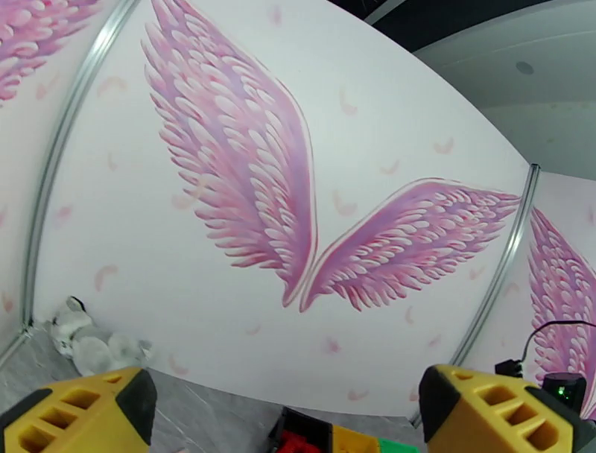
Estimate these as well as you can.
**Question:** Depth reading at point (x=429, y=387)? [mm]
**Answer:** Close to 84 mm.

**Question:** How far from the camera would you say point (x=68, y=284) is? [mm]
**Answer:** Estimated at 559 mm.

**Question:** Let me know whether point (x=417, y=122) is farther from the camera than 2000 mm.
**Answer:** Nope.

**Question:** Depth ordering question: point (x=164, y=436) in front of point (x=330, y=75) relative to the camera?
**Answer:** Yep.

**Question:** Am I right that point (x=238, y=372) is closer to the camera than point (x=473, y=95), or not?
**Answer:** Yep.

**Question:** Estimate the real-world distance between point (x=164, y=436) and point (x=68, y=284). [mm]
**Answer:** That's roughly 385 mm.

